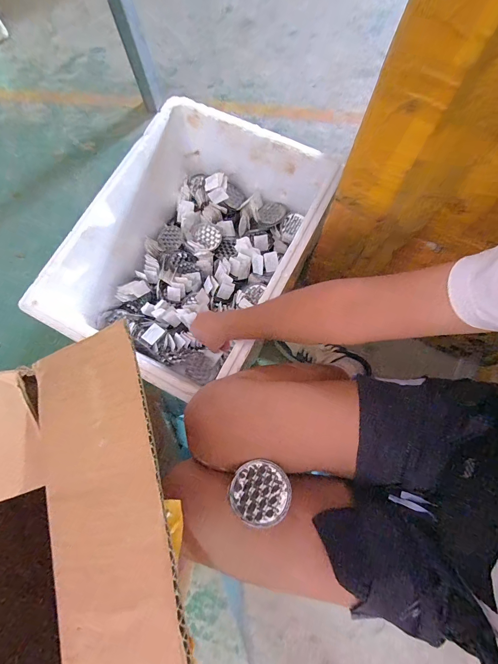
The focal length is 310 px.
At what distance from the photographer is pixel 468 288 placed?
282 millimetres

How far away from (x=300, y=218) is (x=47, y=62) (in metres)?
1.101

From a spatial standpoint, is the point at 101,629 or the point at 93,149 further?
the point at 93,149

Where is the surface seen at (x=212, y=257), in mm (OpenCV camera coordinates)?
(-95, -194, 800)

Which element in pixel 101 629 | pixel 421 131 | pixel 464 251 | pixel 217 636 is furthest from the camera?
pixel 217 636

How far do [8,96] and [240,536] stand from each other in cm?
149.9

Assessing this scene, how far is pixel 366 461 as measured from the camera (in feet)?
1.451

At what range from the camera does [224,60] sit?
1005mm

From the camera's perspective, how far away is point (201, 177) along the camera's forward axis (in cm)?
86.2

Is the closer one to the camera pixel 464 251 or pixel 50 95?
pixel 464 251

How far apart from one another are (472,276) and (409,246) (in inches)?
10.60

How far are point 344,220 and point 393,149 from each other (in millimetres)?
161

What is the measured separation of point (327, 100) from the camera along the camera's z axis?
1033 mm

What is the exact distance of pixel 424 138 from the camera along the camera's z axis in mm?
367

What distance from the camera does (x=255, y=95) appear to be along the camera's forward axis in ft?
3.528

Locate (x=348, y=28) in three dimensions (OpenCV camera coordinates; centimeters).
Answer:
(35.4, -108.1, 109.2)

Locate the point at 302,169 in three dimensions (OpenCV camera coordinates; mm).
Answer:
(121, -367, 694)

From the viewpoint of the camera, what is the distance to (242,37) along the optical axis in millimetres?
1086

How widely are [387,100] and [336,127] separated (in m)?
0.802

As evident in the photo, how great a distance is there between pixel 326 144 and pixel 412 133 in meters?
0.788

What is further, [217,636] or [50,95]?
[50,95]

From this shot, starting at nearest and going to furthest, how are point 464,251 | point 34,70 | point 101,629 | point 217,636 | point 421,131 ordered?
point 101,629 < point 421,131 < point 464,251 < point 217,636 < point 34,70

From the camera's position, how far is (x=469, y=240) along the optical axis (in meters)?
0.461
